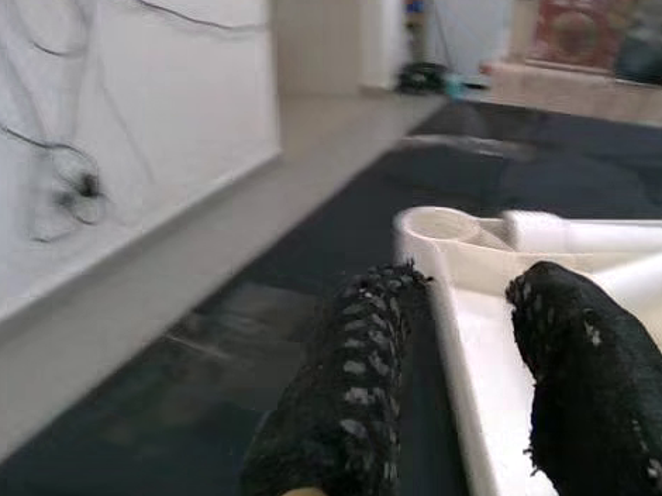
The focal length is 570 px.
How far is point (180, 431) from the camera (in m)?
0.266
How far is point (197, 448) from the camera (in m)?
0.259
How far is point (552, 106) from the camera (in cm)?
108.9
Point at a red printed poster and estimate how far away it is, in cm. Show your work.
Pixel: (586, 2)
Edge pixels: (538, 6), (628, 24)
Size in pixels = sqrt((628 - 538)**2 + (24 - 6)**2) = 92 px
Actual size ~ 16.4 cm
Distance = focal length * actual size / size in pixels = 570 * 16.4 / 92 = 101.6 cm
